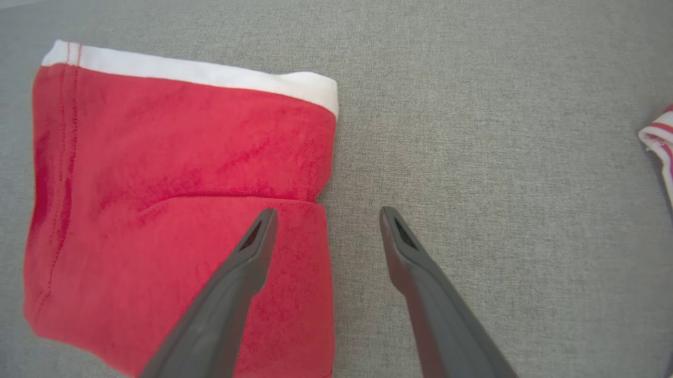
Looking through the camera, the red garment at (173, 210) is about 0.13 meters away.
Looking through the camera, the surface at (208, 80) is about 0.14 meters away.
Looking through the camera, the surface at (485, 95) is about 0.17 meters away.
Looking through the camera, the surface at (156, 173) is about 0.14 meters away.
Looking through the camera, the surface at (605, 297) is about 0.13 meters away.
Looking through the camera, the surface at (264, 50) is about 0.20 meters away.
